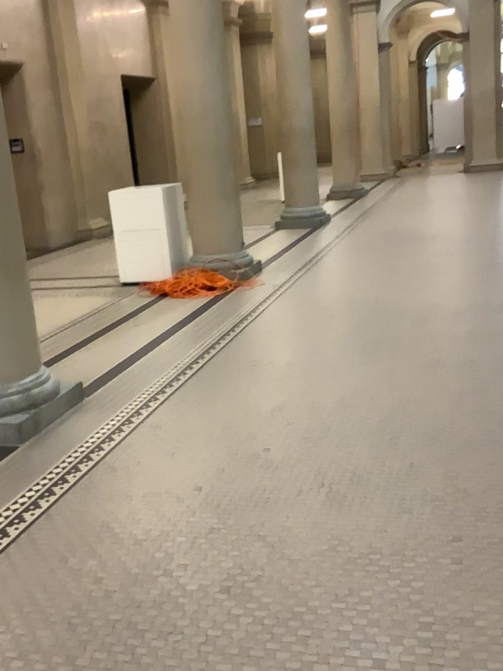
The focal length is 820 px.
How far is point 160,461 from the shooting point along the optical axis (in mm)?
3896

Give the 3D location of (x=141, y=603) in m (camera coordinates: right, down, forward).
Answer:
(-0.36, 0.88, 2.74)

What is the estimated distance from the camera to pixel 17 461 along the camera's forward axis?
4.04m

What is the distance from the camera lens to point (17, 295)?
180 inches

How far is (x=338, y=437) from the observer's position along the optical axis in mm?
3972

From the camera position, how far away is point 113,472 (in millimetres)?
3814

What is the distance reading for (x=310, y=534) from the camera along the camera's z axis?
10.2ft

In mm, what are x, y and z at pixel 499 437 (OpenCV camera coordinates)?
(1136, 467, 3805)

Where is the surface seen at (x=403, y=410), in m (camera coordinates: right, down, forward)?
(0.78, 0.38, 4.23)

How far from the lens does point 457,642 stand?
94.4 inches

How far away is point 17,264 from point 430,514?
264 cm

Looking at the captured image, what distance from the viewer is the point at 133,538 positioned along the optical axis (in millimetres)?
3182

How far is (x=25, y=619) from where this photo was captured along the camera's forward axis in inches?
106
